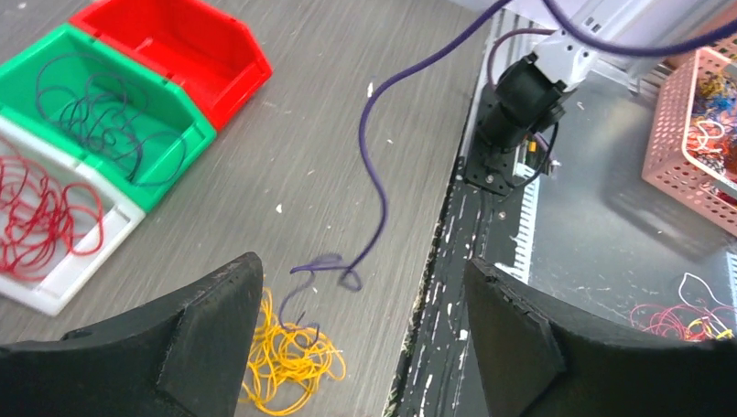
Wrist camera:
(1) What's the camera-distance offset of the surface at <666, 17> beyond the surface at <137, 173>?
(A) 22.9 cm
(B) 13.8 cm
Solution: (A) 22.9 cm
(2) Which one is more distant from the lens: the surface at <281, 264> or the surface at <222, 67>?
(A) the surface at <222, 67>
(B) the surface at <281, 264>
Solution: (A) the surface at <222, 67>
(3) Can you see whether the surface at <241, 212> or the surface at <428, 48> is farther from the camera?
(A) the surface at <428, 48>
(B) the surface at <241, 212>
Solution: (A) the surface at <428, 48>
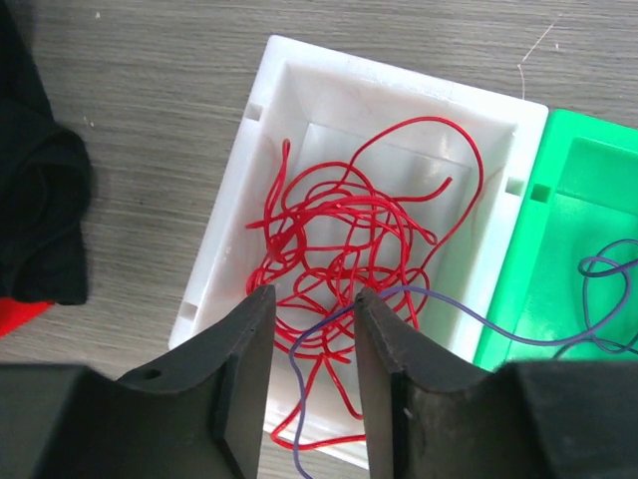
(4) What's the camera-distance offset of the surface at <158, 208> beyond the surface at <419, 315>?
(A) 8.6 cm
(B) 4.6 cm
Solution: (B) 4.6 cm
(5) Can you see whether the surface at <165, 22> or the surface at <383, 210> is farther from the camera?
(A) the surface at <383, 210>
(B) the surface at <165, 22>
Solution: (B) the surface at <165, 22>
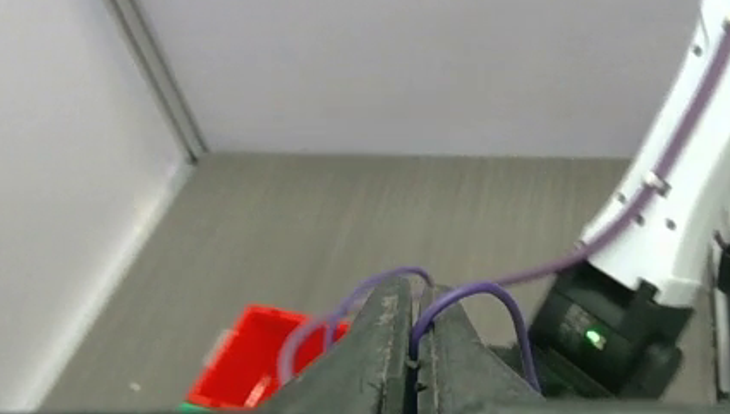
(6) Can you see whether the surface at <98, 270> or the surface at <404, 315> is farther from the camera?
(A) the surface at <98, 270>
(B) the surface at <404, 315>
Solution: (A) the surface at <98, 270>
